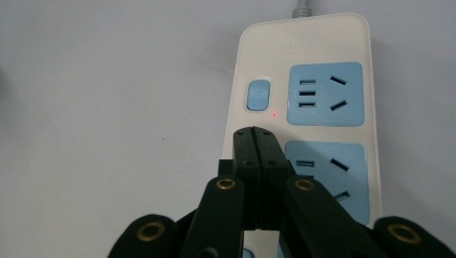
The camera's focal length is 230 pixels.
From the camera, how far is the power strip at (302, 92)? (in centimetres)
11.7
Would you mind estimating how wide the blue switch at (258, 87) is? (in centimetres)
1.1
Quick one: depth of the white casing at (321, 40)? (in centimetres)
12.5
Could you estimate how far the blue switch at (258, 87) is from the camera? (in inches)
5.0
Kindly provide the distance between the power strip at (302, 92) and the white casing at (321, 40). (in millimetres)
33
